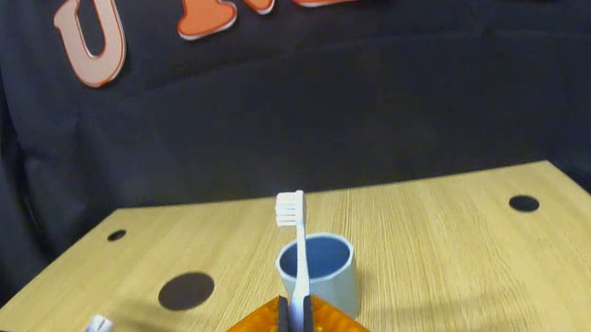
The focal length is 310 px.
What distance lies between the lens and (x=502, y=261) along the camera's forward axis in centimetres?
28.7

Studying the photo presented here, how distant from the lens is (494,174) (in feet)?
1.588

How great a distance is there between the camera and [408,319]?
0.260 meters

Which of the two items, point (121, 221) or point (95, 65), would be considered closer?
point (95, 65)

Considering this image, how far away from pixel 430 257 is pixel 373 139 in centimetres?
26.1

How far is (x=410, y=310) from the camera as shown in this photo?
271mm

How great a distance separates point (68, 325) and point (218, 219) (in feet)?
1.363

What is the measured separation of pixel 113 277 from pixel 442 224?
613 mm

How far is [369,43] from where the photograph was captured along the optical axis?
424 millimetres

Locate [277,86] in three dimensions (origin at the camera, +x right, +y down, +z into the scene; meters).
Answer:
(-0.031, -0.160, 0.507)

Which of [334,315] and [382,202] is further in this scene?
[382,202]

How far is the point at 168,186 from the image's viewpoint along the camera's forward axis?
0.739 m

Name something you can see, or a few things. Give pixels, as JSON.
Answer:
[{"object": "slim white toothbrush", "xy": [302, 269]}]

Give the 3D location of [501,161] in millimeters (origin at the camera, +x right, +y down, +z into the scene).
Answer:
(401, -13, 479)

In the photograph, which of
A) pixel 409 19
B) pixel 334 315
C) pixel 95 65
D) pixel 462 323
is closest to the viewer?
pixel 334 315

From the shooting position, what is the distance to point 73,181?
2.664ft

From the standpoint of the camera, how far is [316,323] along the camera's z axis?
11.1 cm

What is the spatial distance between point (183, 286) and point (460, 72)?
59.4 centimetres
